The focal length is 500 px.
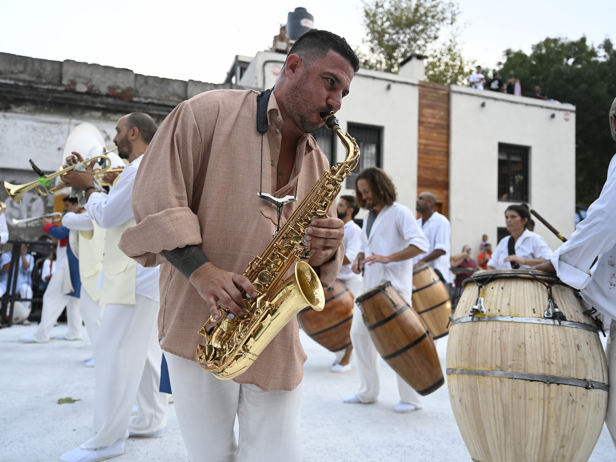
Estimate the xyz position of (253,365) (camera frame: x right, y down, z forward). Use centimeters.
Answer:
(-19, 48, 178)

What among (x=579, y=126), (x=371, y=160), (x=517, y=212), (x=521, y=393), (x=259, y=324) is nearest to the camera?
(x=259, y=324)

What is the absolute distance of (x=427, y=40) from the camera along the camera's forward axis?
22737 millimetres

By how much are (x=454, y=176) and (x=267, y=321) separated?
15.9 m

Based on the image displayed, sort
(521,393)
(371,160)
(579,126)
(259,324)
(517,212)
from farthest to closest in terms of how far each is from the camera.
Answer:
(579,126) > (371,160) > (517,212) > (521,393) > (259,324)

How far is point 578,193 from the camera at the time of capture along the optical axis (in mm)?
24656

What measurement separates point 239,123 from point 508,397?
173 centimetres

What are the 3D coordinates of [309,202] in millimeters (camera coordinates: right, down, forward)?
(7, -114, 1978)

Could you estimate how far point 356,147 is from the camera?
7.63 feet

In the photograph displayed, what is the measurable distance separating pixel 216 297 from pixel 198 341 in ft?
0.81

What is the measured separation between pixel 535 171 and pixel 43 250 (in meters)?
15.8

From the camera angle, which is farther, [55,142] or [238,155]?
[55,142]

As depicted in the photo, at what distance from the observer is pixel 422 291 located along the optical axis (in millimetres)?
5712

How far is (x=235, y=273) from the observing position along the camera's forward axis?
167 cm

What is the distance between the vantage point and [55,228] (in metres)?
7.56

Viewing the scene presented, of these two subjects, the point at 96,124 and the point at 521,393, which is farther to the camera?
the point at 96,124

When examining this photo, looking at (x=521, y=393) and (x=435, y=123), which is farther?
(x=435, y=123)

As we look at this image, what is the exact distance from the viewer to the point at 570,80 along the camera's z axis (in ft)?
76.4

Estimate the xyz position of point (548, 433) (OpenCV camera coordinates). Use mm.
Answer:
(1097, 926, 2255)

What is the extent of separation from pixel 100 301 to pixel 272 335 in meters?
1.98

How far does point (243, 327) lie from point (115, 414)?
6.38ft

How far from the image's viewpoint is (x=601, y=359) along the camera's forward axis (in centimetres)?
232

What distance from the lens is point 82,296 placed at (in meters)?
5.35
